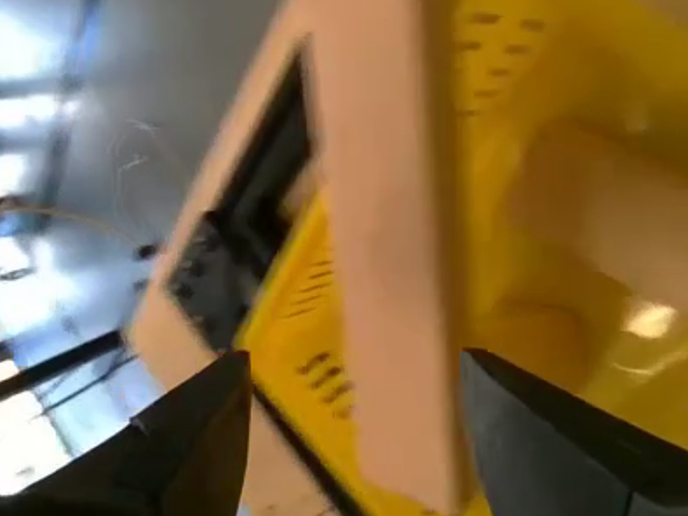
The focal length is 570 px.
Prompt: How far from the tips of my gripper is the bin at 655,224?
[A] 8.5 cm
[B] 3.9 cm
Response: [A]

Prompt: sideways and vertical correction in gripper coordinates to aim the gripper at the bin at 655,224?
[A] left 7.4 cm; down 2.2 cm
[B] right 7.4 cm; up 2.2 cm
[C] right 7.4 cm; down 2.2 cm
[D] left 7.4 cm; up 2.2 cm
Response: [B]

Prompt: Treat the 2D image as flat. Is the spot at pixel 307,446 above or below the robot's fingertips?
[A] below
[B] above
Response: [A]

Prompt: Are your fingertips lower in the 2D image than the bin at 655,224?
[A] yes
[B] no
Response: [A]

